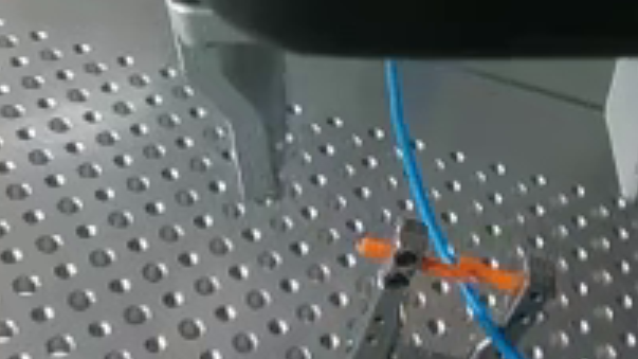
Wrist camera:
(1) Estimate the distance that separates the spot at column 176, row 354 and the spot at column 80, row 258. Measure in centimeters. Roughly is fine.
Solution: 5 centimeters
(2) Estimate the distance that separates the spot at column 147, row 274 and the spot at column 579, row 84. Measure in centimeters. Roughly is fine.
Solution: 26 centimeters
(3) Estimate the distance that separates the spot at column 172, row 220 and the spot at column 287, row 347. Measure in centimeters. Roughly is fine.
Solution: 7 centimeters
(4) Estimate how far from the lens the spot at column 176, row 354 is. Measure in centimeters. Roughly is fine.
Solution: 35 centimeters
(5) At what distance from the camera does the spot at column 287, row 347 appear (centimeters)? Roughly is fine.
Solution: 36 centimeters
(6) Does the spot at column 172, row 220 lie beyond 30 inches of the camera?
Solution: Nope
